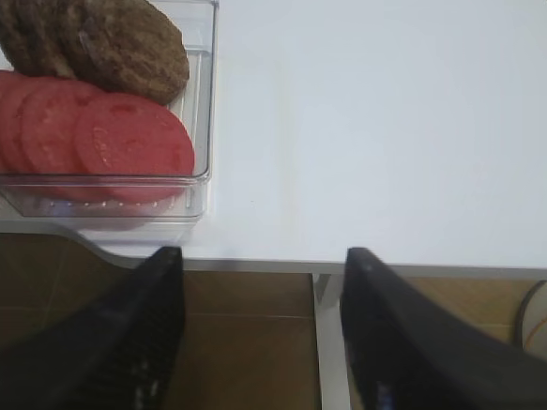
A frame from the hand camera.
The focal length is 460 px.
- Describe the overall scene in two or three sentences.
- A clear container holding red round slices and brown, textured pieces sits at the left of a mostly empty white tabletop. Below the table edge is a brown floor, and two dark, blurry gripper fingers reach in from the bottom of the view.
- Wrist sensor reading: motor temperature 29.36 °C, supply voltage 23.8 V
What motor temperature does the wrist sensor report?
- 29.36 °C
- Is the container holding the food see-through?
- Yes, it is clear.
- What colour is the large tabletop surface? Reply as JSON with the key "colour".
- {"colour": "white"}
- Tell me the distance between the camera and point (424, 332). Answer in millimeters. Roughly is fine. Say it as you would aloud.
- seventy-six millimetres
